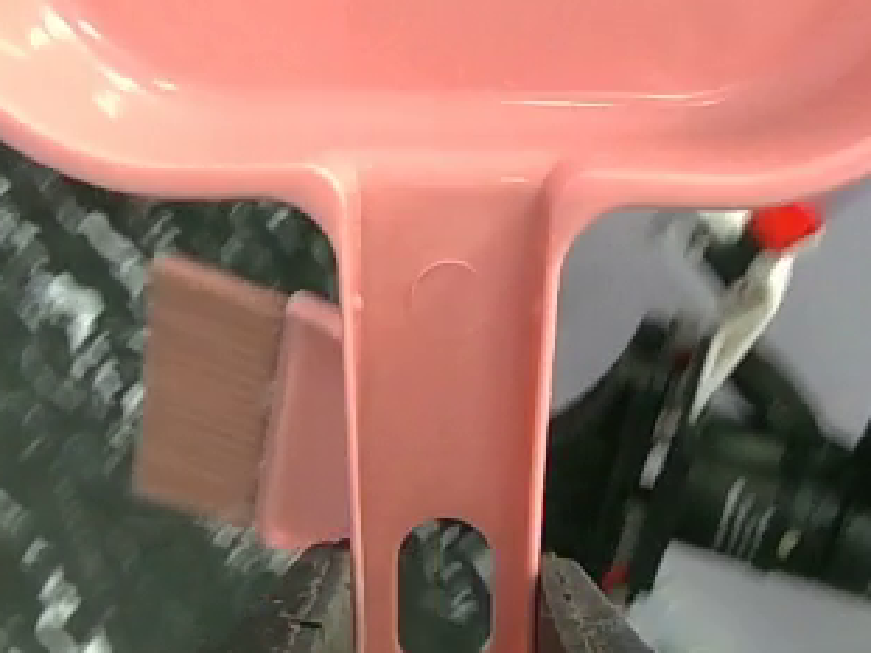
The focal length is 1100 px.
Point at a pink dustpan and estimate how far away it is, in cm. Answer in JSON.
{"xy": [463, 9], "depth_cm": 15.2}
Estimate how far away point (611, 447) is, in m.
0.40
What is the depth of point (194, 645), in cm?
59.0
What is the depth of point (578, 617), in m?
0.12
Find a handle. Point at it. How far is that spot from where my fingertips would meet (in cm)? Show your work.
Where the fingertips would meet: pixel (444, 580), depth: about 14.9 cm
Handle: pixel (443, 256), depth: about 13.1 cm
Ahead = object depth - fingertip depth = 13.1 - 14.9 = -1.8 cm
Right of the fingertips: about 0.0 cm
Down from the fingertips: about -4.1 cm
Distance = sqrt(ahead^2 + right^2 + down^2) = sqrt((-1.8)^2 + 0.0^2 + (-4.1)^2) = 4.5 cm
